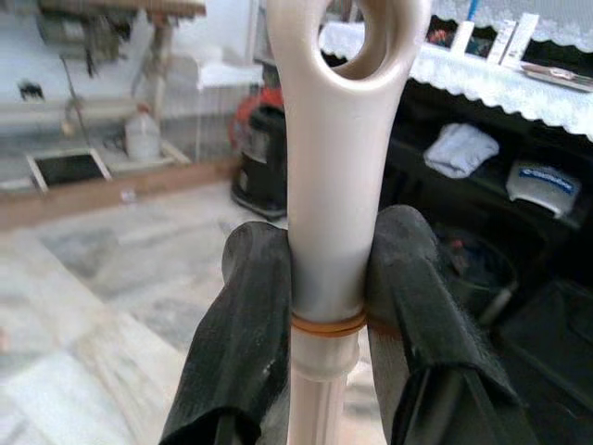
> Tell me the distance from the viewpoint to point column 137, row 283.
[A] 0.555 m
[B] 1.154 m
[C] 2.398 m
B
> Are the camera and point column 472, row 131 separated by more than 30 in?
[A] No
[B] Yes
B
